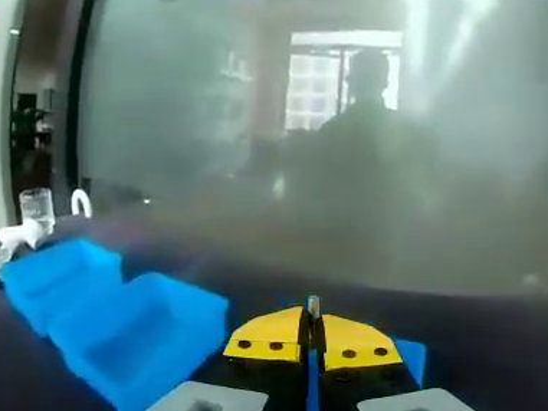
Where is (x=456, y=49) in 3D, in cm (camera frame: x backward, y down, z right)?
(-31.1, -20.4, 23.8)

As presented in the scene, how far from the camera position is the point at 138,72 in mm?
562

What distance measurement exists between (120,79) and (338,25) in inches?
19.85

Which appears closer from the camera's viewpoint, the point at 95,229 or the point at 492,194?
the point at 492,194

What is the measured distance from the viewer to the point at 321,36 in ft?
1.271

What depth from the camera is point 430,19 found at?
1.031ft

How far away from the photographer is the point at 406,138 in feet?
1.230

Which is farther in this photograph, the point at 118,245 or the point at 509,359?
the point at 118,245

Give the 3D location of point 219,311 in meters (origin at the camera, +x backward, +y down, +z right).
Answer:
(-0.290, 0.106, -0.056)

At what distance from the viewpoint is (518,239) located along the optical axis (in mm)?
334

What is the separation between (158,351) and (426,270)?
374 millimetres

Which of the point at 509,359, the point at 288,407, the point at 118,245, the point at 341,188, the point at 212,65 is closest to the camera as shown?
the point at 288,407

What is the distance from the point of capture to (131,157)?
621 mm

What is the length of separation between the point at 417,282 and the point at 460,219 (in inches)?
4.67

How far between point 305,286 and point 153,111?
438 millimetres

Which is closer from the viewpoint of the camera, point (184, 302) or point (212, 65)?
point (184, 302)

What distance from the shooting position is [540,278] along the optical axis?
328 mm

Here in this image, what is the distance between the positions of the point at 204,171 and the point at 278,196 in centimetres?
14.8

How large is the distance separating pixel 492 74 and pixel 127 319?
54.4 centimetres

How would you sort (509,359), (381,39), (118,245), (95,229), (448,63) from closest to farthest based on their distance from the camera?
(509,359), (448,63), (381,39), (118,245), (95,229)

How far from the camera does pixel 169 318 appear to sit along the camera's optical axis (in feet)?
1.103

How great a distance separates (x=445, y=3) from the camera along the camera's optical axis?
298 mm

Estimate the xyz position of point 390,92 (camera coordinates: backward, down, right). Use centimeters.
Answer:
(-36.8, -15.1, 15.5)
